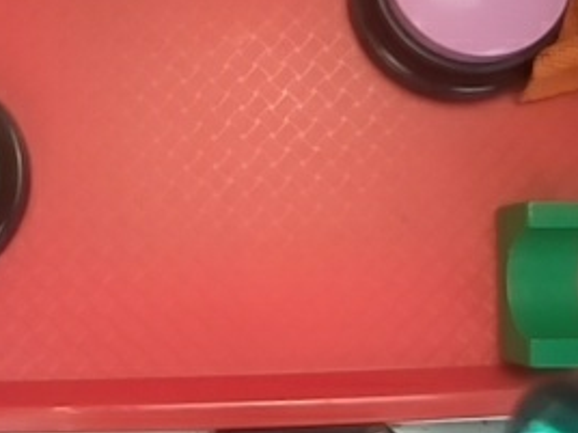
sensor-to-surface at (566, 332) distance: 0.272 m
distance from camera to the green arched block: 0.276 m
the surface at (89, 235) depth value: 0.280 m
